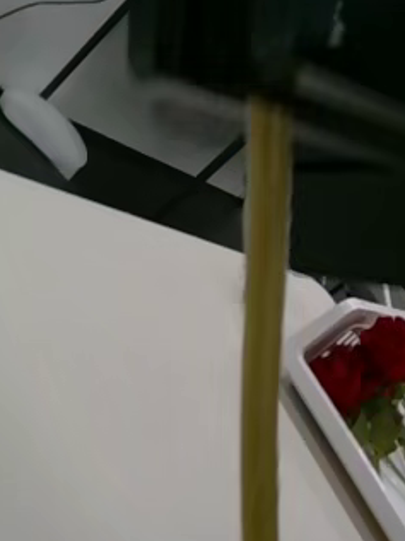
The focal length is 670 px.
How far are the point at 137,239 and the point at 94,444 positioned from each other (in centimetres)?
30.6

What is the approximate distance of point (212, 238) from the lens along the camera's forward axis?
3129 millimetres

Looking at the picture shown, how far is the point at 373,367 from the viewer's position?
777 millimetres

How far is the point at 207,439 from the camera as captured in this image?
576 millimetres

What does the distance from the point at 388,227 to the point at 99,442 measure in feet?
1.312

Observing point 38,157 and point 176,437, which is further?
point 38,157

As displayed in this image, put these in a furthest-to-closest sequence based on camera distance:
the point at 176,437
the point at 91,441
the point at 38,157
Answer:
the point at 38,157, the point at 176,437, the point at 91,441

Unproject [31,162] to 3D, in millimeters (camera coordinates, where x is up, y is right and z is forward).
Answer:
(364, -575, 2265)

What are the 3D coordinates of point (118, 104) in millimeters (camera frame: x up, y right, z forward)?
(675, -339, 2714)

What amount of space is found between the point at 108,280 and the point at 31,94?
195.0 centimetres

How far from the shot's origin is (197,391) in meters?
0.618

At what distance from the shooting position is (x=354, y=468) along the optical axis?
0.697 metres

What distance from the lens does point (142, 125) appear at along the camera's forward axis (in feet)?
9.469

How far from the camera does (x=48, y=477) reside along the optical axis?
0.417 m

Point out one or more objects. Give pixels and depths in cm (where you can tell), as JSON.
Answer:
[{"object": "stem", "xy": [262, 420]}, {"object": "roses", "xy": [375, 362], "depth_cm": 77.5}]

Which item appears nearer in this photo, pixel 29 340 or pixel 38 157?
pixel 29 340

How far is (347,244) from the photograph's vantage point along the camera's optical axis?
4.48 inches

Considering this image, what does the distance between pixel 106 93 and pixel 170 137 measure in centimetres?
47.2
